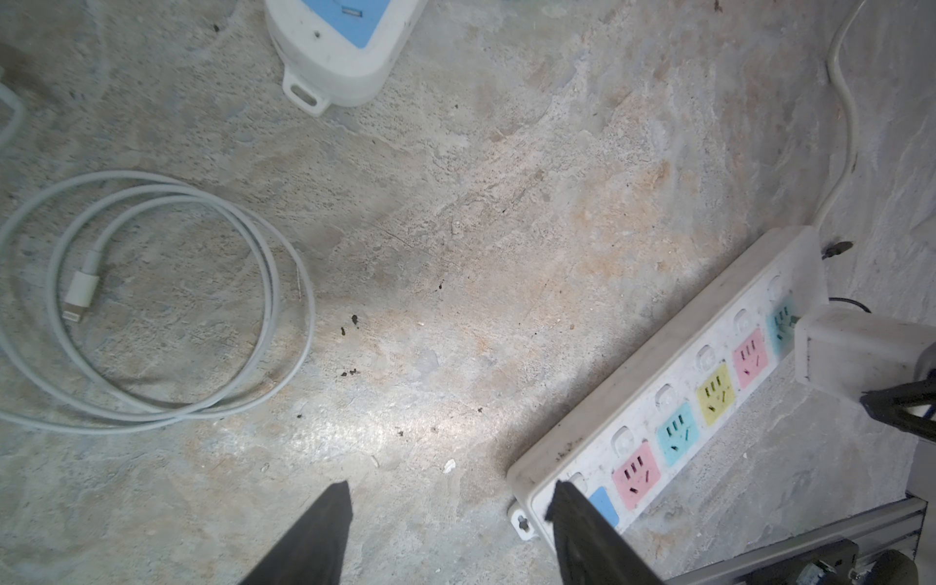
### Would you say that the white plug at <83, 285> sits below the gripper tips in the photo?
no

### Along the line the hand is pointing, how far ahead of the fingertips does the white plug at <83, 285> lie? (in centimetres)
roughly 5.5 centimetres

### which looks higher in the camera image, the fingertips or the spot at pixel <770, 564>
the fingertips

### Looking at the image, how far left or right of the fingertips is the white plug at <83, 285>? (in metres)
0.144 metres to the left

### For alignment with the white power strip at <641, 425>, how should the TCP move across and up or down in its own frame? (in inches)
4.9 inches to the right, 2.9 inches down

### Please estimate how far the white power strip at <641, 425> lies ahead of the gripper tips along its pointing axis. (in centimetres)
roughly 9.7 centimetres

